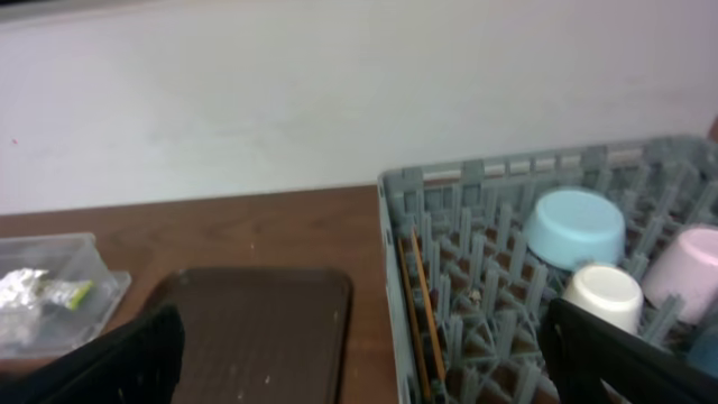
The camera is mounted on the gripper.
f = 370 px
**Which one is less far from the gripper tips: the white cup at column 604, row 292 or the pink cup at column 681, row 275? Answer in a sentence.**
Closer one's the white cup.

